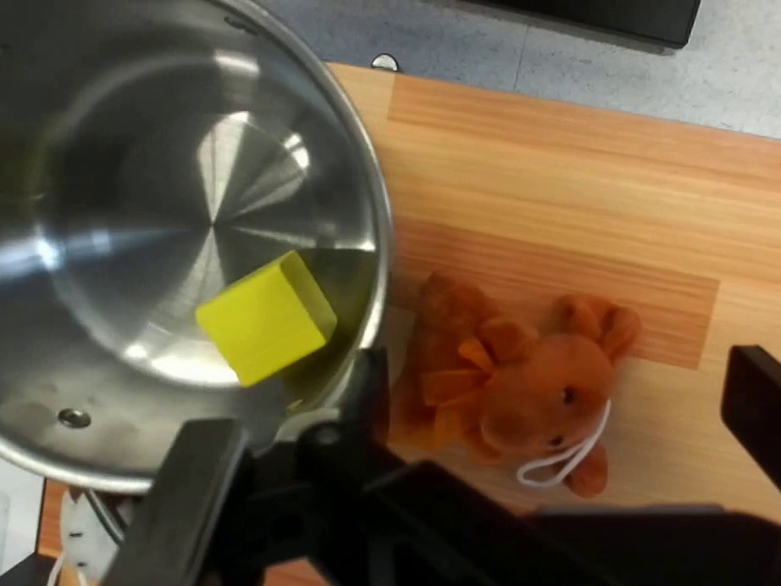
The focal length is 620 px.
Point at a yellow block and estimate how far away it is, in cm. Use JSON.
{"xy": [267, 320], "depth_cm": 20.0}
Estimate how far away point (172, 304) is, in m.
0.227
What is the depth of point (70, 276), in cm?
21.1
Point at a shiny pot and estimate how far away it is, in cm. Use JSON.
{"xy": [146, 155], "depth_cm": 22.4}
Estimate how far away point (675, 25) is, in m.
0.703
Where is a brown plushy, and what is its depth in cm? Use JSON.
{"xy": [504, 388], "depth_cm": 19.9}
